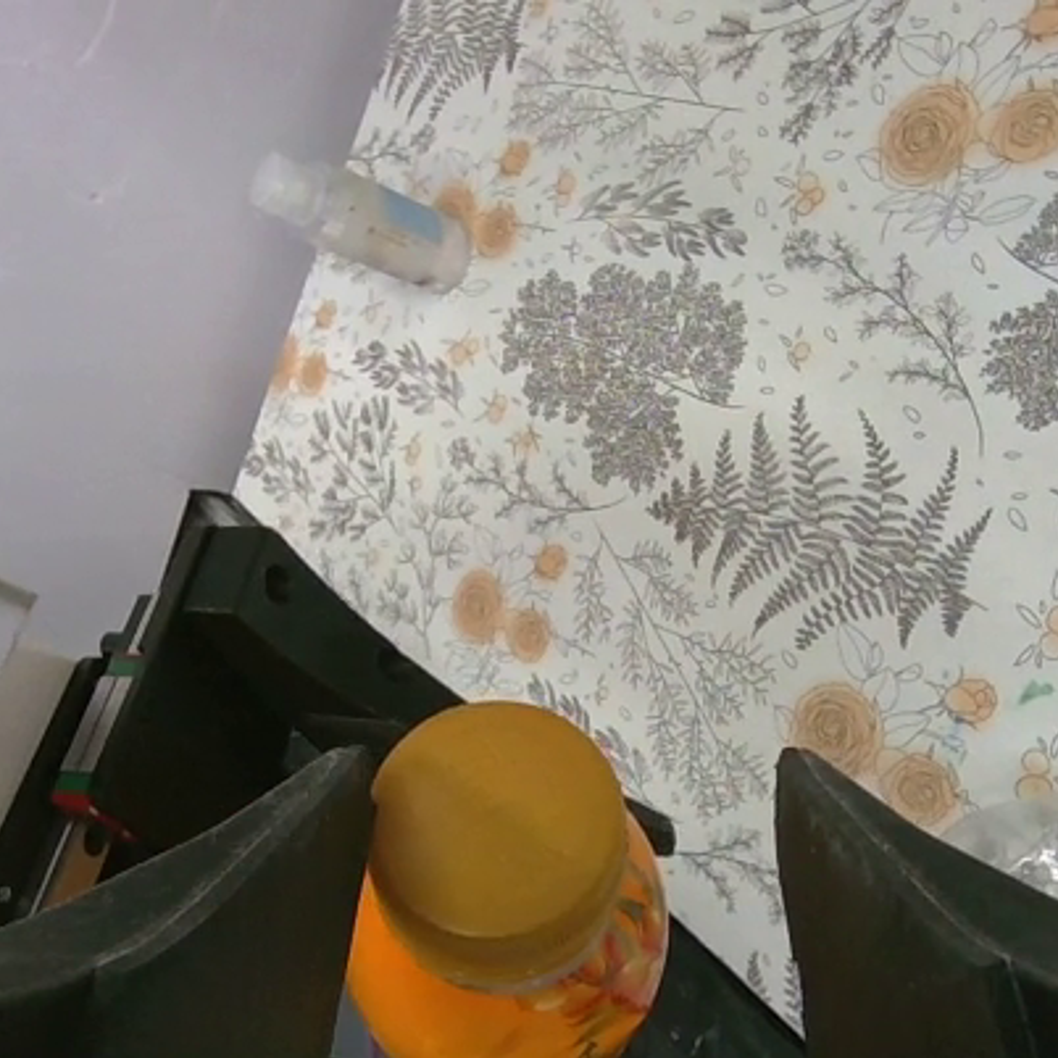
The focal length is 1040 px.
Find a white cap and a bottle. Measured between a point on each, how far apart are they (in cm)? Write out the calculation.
White cap: pixel (290, 190), depth ≈ 49.7 cm
Bottle: pixel (511, 909), depth ≈ 14.6 cm
Gap across the image ≈ 28.8 cm
Depth gap = 49.7 − 14.6 = 35.1 cm
Total distance = √(gap across the image² + depth gap²) = √(28.8² + 35.1²) = 45.4 cm
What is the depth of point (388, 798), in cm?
15.5
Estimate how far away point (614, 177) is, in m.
0.504
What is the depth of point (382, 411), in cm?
61.4
